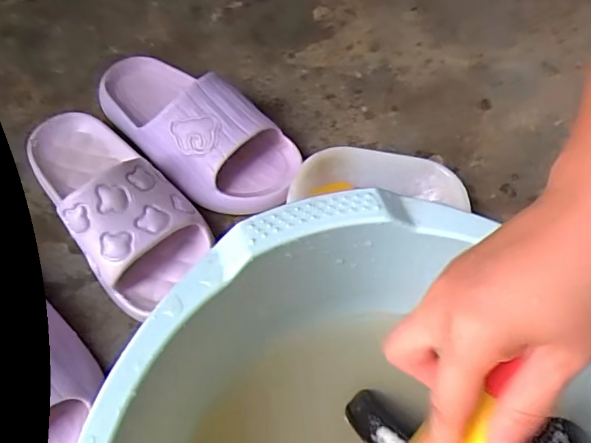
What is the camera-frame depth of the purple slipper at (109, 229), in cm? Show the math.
Opposite edges: (31, 131), (180, 279)
Real span parallel to the image plane ≈ 19.4 cm
Span in pixels = √((180 - 31)² + (279 - 131)²) = 210 px
Focal length ≈ 530 px
Distance = focal length · real span / span in pixels = 530 · 19.4 / 210 = 49.0 cm
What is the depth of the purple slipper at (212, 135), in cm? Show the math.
Opposite edges: (126, 58), (278, 205)
Real span parallel to the image plane ≈ 21.4 cm
Span in pixels = √((278 - 126)² + (205 - 58)²) = 211 px
Distance = focal length · real span / span in pixels = 530 · 21.4 / 211 = 53.8 cm
